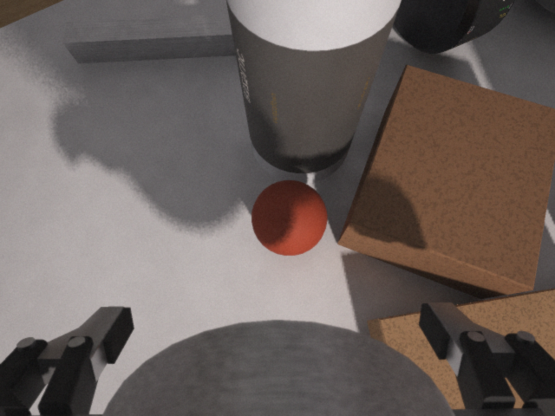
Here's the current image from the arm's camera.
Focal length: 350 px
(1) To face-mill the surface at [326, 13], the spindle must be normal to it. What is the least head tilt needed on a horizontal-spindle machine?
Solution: About 0 deg
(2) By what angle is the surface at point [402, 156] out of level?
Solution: About 0 deg
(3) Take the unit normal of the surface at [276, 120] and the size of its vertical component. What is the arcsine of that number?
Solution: About 0 deg
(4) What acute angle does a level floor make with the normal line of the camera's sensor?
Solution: About 70 deg
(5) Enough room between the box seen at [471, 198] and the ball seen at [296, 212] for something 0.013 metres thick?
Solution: No
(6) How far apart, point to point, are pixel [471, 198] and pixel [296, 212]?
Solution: About 0.081 metres
